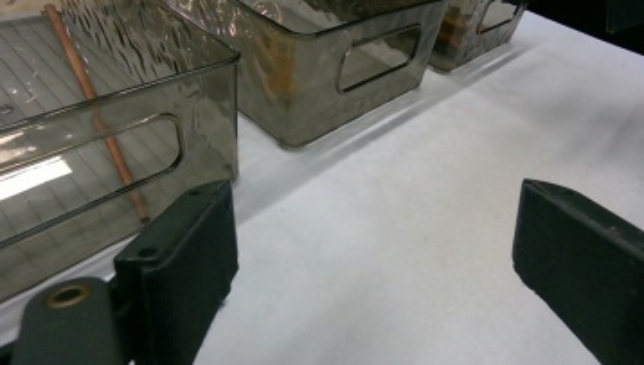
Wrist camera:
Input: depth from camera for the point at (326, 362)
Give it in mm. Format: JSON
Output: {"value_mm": 158}
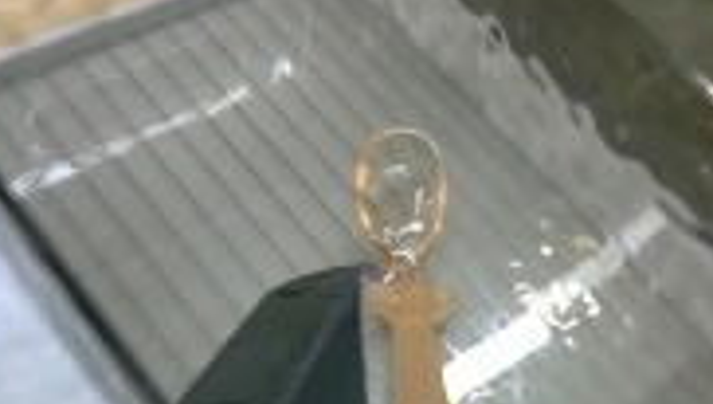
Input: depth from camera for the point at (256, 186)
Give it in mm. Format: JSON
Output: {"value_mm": 273}
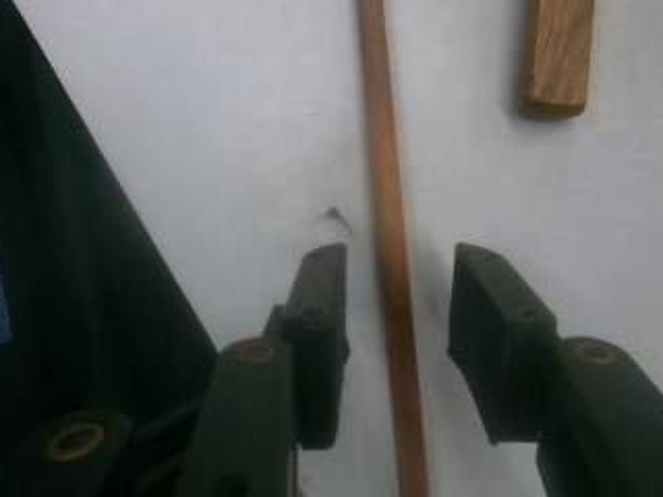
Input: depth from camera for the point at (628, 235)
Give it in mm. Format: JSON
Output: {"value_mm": 114}
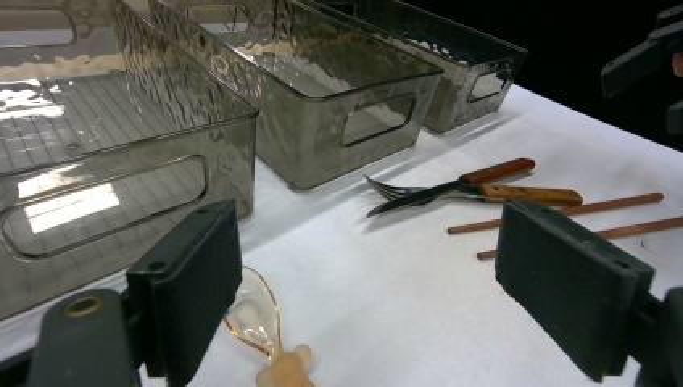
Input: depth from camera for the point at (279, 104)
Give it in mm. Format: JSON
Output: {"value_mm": 234}
